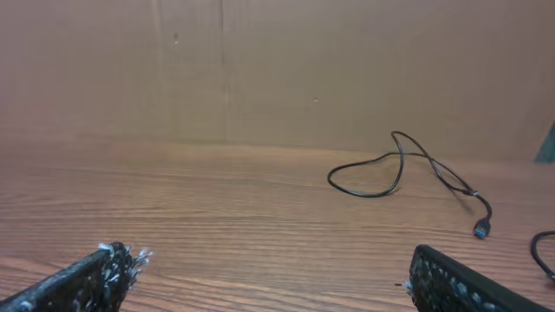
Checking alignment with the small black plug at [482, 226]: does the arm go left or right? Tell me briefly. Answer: The small black plug at [482, 226]? right.
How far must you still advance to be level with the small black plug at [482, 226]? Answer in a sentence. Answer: The small black plug at [482, 226] is 0.241 m ahead.
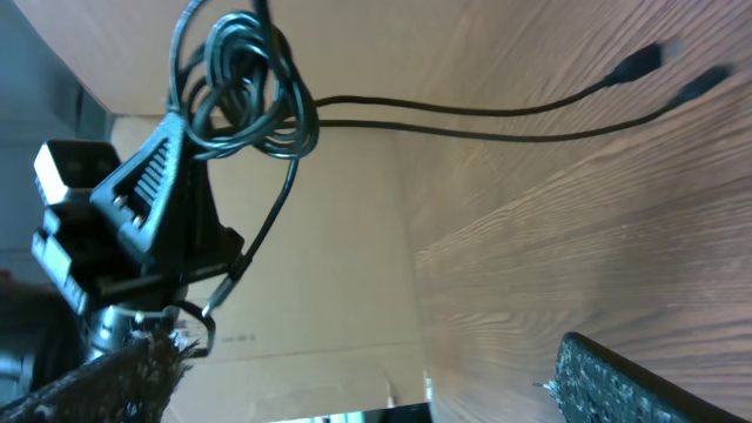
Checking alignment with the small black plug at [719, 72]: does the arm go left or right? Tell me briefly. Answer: The small black plug at [719, 72]? right.
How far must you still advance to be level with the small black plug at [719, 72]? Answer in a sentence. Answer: The small black plug at [719, 72] is 0.234 m ahead.
